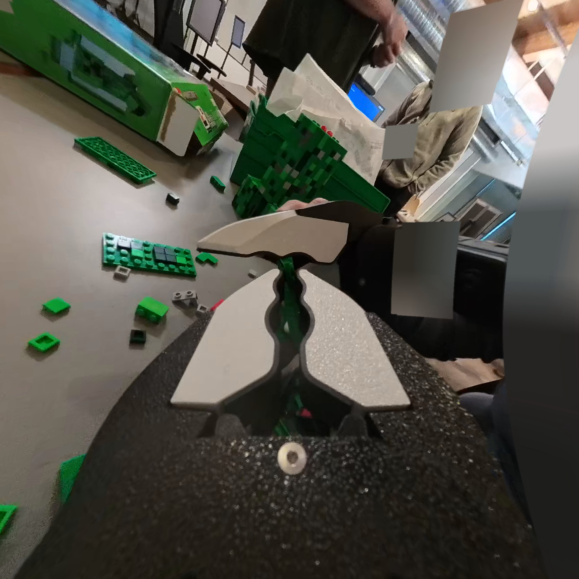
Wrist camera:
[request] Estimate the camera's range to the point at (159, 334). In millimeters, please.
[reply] About 156 millimeters
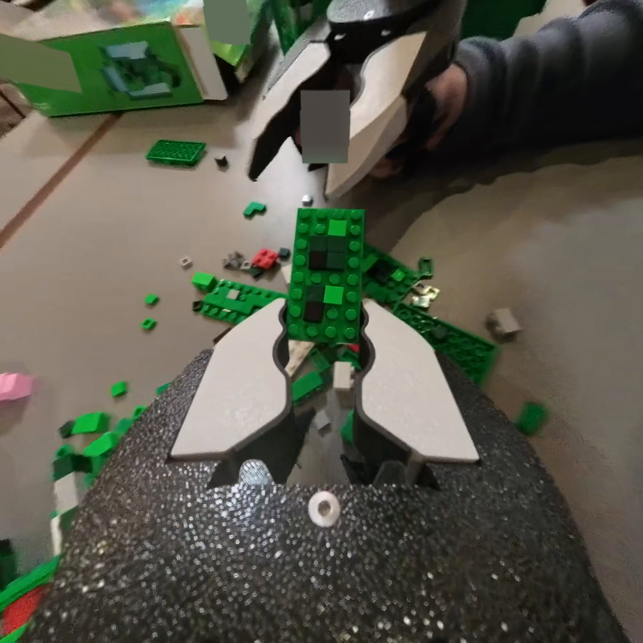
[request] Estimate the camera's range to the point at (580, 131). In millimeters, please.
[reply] About 222 millimeters
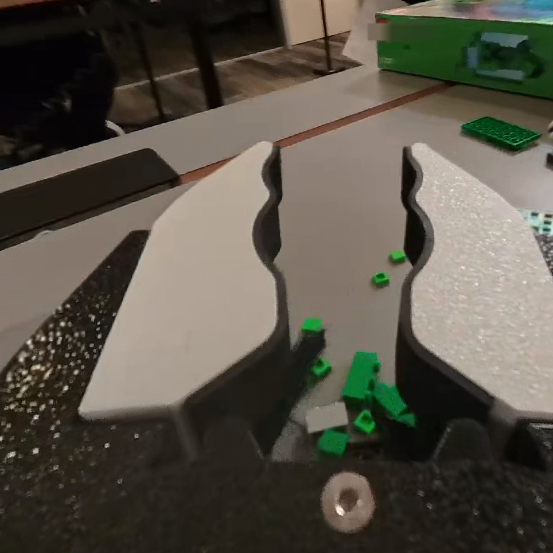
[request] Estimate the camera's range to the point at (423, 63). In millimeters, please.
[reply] About 523 millimeters
